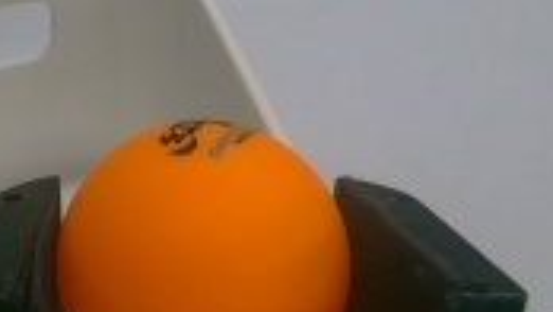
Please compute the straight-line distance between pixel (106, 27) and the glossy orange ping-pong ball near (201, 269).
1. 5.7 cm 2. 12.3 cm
2
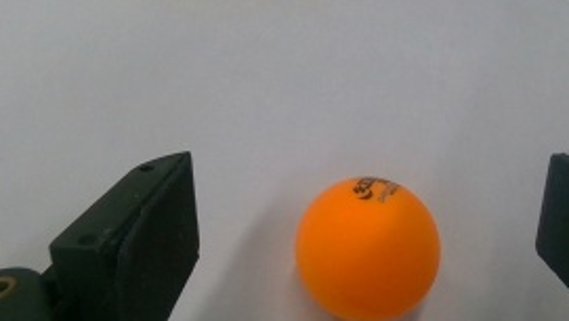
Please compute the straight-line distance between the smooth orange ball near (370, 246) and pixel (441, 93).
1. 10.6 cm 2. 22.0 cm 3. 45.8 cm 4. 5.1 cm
1
